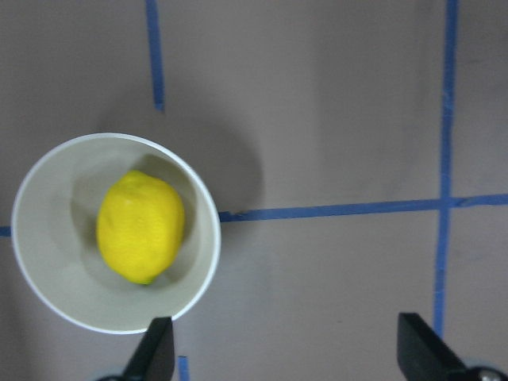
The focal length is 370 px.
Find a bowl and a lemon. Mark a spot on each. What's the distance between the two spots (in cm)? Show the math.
Bowl: at (62, 190), depth ≈ 29.3 cm
Lemon: at (140, 218), depth ≈ 27.0 cm
Offset in the image plane ≈ 7.2 cm
Depth offset = 29.3 - 27.0 = 2.3 cm
Distance = sqrt(offset in the image plane^2 + depth offset^2) = sqrt(7.2^2 + 2.3^2) = 7.6 cm
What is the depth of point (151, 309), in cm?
29.5
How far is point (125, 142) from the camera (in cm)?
27.8
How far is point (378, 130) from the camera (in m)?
0.314
